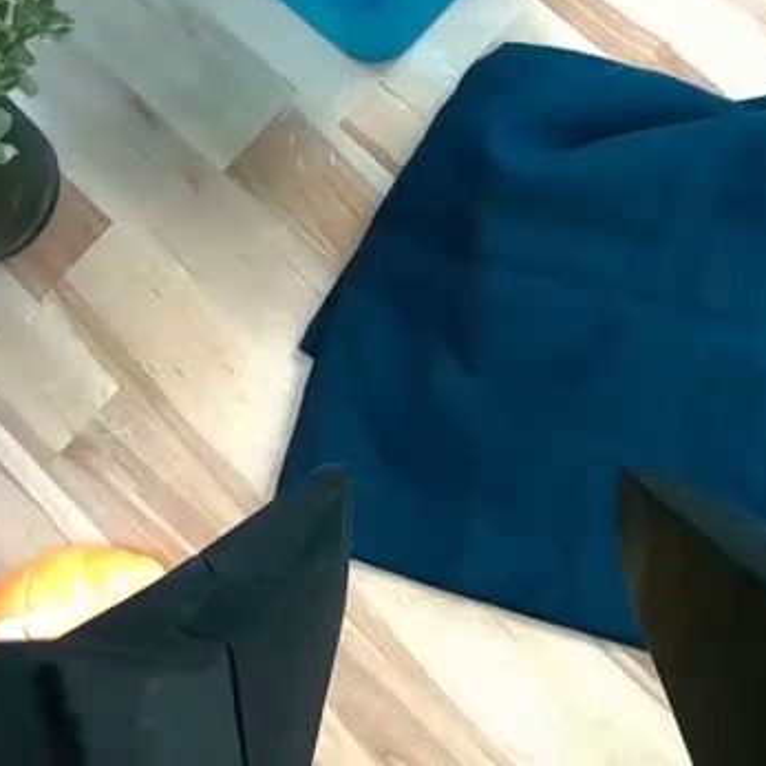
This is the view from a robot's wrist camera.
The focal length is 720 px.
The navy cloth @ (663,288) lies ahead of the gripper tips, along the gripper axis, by 150 millimeters.
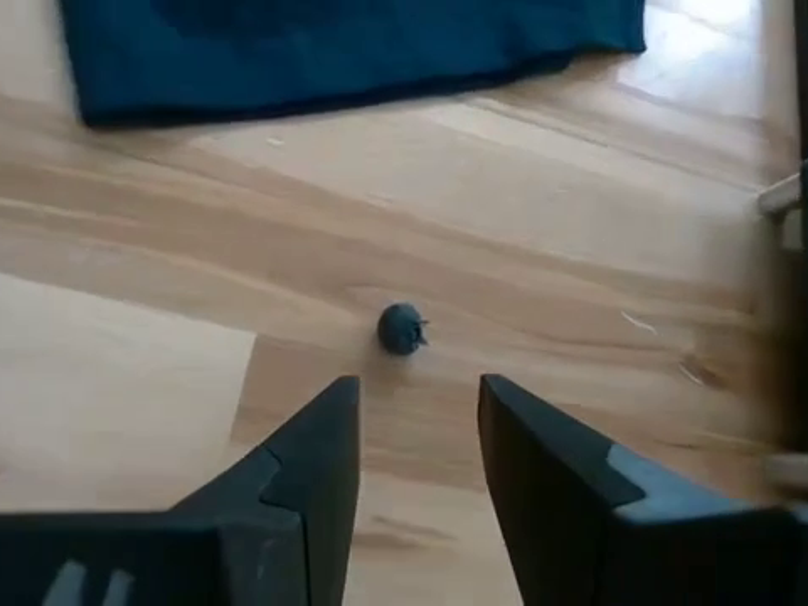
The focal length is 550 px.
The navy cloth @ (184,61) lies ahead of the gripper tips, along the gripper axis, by 95 millimeters.
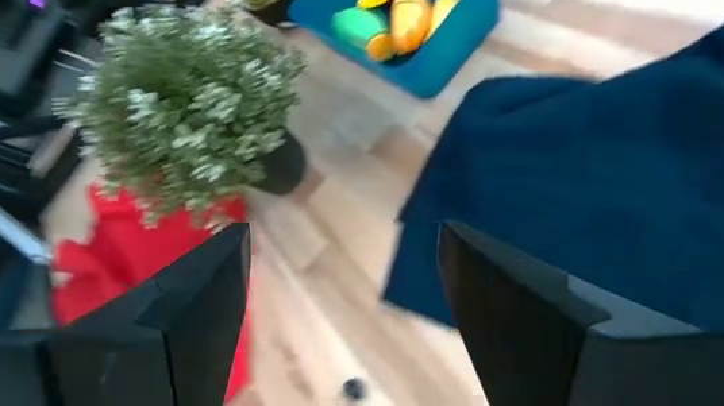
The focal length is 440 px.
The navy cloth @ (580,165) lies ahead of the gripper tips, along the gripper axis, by 180 millimeters.
